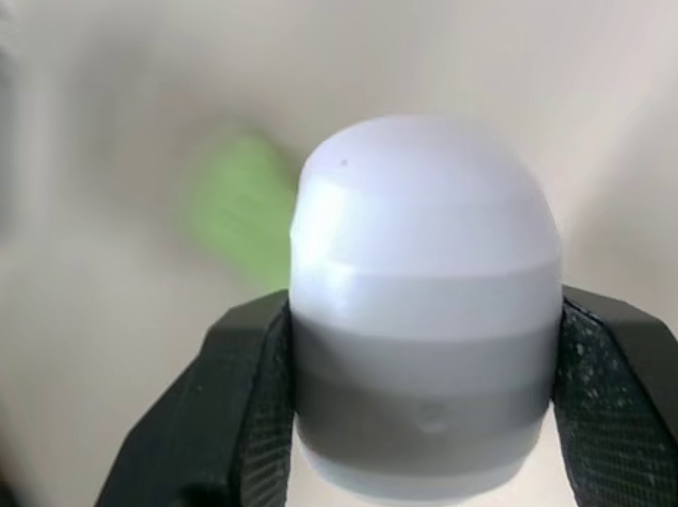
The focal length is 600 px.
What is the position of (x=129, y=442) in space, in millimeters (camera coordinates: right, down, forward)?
(-22, 20, 63)

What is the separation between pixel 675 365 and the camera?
6.6cm

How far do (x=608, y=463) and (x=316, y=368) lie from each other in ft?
0.129

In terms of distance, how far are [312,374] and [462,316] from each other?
2.3cm

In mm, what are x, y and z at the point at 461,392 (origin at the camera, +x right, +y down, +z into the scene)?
(16, 18, 77)

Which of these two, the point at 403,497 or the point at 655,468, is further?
the point at 403,497

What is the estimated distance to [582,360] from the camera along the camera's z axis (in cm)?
7.7

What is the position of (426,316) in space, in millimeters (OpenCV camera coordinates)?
(11, 8, 76)

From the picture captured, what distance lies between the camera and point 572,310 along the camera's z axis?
0.082 meters

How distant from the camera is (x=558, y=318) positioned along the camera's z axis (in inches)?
3.27

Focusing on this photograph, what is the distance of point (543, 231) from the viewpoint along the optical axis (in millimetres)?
84

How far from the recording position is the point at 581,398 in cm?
7.8

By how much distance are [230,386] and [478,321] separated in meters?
0.033

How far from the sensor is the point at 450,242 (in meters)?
0.077

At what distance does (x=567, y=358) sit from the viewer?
8.3cm

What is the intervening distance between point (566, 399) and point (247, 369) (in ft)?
0.154

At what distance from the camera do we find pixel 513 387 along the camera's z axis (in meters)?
0.079

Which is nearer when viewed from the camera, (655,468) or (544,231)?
(655,468)

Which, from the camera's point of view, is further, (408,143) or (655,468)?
(408,143)

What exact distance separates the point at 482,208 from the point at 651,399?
0.104ft
